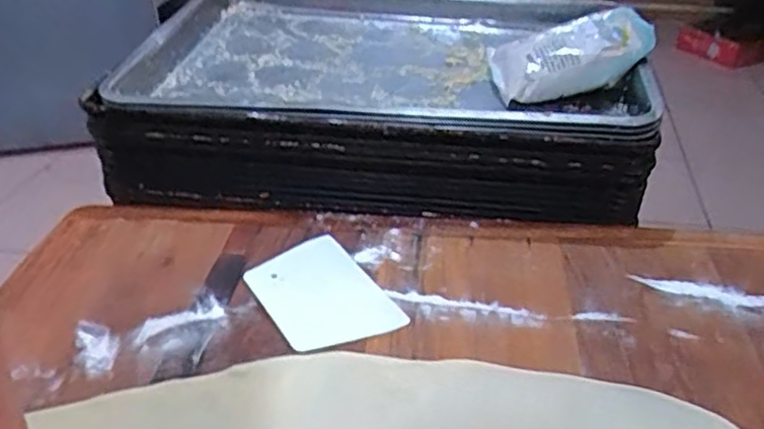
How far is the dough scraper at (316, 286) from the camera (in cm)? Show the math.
Edges: (243, 275), (410, 321)
Physical span ≈ 15.1 cm
Apparent span = √((410 - 243)² + (321 - 275)²) = 173 px
Focal length ≈ 680 px
Distance = focal length · physical span / apparent span = 680 · 15.1 / 173 = 59.4 cm
